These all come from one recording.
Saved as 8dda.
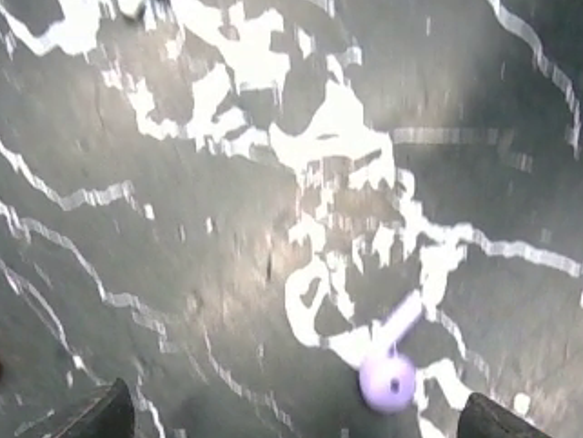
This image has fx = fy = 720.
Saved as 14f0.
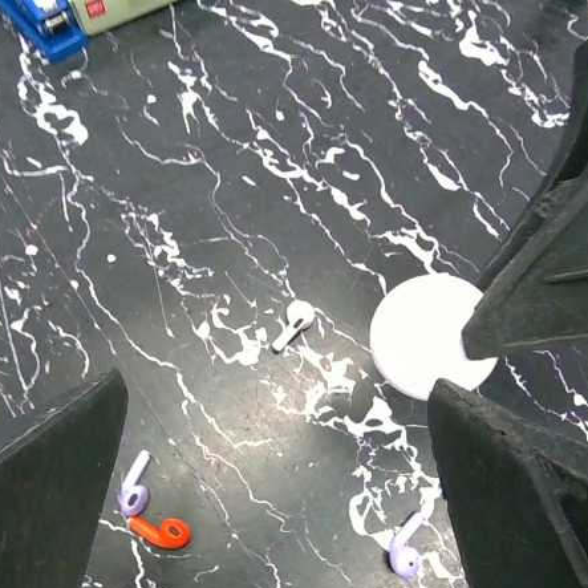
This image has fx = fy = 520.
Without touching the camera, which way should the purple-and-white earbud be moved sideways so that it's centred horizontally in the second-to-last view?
left

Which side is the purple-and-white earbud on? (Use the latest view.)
right

